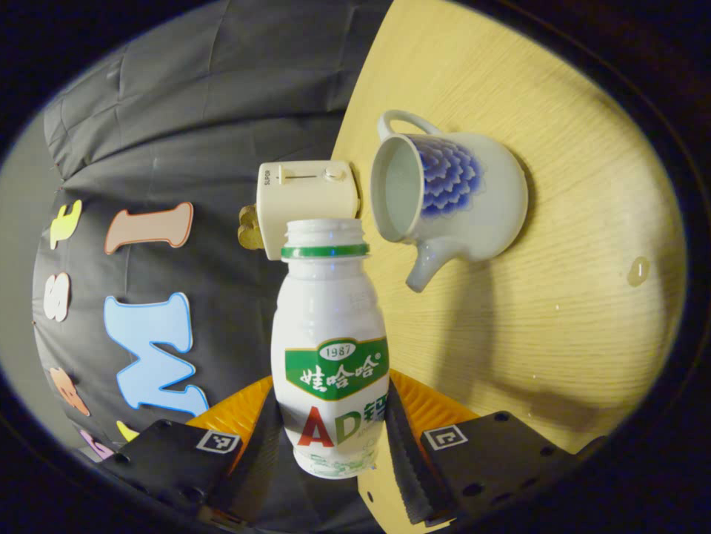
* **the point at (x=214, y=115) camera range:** 15 inches.
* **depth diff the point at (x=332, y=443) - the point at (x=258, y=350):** -15 inches.
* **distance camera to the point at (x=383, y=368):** 4 inches.
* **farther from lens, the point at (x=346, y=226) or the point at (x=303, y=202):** The point at (x=303, y=202).
